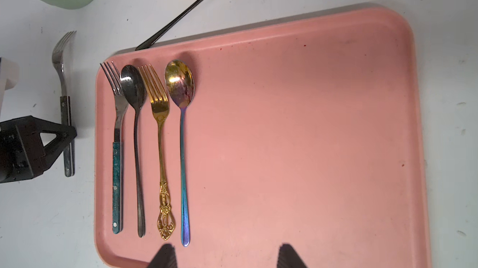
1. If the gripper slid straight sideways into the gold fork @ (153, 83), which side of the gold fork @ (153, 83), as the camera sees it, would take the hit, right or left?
right
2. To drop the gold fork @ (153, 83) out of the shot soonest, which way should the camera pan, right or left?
right
